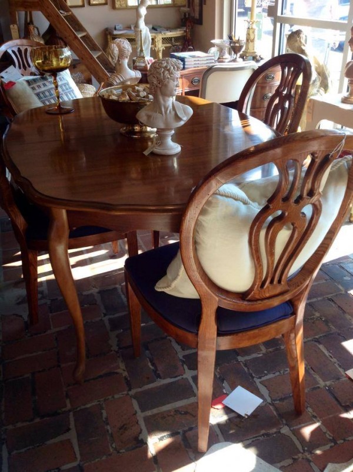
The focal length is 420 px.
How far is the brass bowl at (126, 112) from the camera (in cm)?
160.4
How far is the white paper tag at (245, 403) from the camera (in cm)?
151.8
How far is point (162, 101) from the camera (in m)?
1.339
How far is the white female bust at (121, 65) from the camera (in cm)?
245.7
